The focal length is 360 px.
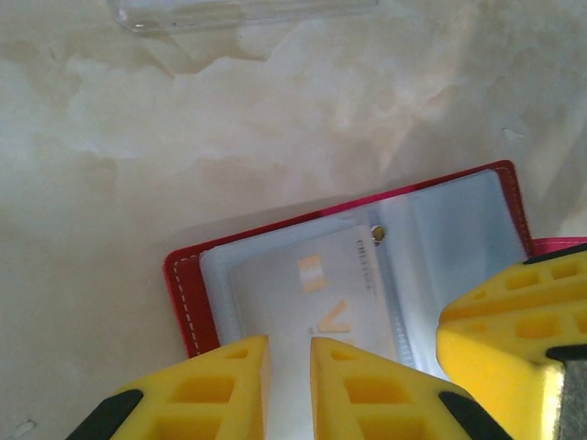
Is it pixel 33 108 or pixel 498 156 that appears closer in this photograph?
pixel 33 108

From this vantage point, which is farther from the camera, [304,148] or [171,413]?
[304,148]

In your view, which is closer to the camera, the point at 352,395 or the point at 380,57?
the point at 352,395

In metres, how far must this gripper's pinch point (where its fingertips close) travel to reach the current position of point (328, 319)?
0.038

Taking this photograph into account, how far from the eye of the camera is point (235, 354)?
0.265 feet

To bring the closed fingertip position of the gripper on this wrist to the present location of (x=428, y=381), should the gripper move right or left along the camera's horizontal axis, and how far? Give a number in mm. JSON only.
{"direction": "right", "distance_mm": 26}

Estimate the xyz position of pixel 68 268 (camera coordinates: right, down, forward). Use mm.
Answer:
(-62, 13, 101)

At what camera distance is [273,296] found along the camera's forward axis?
4.77 inches

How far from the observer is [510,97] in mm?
187

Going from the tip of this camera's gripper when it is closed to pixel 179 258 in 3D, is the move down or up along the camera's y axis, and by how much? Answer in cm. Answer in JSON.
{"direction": "up", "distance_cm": 2.3}

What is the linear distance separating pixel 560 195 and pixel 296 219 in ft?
0.541

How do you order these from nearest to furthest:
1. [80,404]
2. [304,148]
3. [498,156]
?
1. [80,404]
2. [304,148]
3. [498,156]

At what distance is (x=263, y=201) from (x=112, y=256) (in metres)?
0.051

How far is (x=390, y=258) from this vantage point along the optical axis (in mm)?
143

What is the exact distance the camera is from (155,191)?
0.367ft

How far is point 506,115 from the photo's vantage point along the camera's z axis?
18.5 centimetres

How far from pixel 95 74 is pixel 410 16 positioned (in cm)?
13.5

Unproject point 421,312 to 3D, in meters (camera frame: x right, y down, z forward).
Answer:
(0.054, 0.036, 0.145)

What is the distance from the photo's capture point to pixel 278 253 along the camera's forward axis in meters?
0.123

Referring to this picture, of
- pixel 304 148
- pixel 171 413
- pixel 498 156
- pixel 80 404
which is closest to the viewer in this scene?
pixel 171 413

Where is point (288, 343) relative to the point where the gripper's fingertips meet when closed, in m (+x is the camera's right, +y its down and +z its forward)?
(0.000, 0.007, 0.030)

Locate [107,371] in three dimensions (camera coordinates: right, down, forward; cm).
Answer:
(-5.2, 4.3, 10.3)

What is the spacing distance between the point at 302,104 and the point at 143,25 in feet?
0.193

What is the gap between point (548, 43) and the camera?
0.673 feet

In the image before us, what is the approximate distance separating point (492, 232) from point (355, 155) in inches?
2.96

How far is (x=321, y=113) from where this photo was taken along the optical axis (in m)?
0.139

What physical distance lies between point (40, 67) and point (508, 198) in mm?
199
